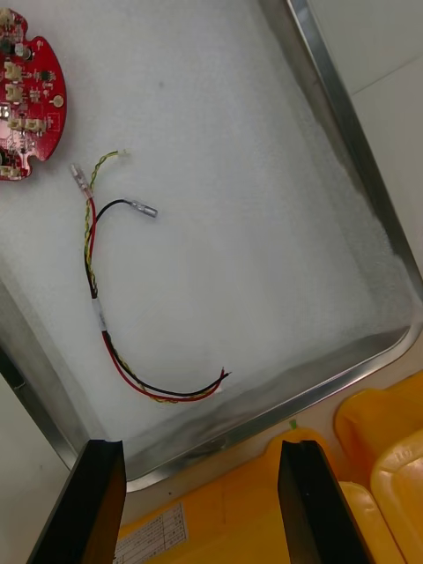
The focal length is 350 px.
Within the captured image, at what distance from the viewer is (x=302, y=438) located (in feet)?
0.864

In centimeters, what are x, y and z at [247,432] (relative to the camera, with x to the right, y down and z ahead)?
(2.8, 9.9, 22.8)

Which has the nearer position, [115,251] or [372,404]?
[115,251]

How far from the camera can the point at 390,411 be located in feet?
0.779

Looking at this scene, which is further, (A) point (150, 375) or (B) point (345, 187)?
(A) point (150, 375)

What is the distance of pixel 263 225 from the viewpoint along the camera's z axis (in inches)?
9.12

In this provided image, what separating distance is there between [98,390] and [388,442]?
192mm

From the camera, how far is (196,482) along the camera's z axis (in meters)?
0.270

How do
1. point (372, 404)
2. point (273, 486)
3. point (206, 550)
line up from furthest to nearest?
point (372, 404), point (273, 486), point (206, 550)

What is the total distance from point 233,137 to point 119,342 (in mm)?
155

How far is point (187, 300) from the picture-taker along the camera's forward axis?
23.7 centimetres

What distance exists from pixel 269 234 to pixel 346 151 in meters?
0.068

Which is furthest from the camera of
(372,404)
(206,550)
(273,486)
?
(372,404)

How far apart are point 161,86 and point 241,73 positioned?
5.0 centimetres

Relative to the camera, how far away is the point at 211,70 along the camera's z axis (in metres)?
0.213

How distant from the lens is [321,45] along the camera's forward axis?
0.622 ft

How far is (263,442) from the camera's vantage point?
26.7 cm

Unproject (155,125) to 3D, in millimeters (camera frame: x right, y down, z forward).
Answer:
(-30, -98, 216)

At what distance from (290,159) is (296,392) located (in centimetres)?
15.4

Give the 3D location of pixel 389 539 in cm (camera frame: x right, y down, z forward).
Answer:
(11.3, 15.7, 21.0)

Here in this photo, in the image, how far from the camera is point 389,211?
0.208 metres

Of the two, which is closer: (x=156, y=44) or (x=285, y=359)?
(x=156, y=44)

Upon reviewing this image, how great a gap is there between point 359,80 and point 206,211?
5.13 inches
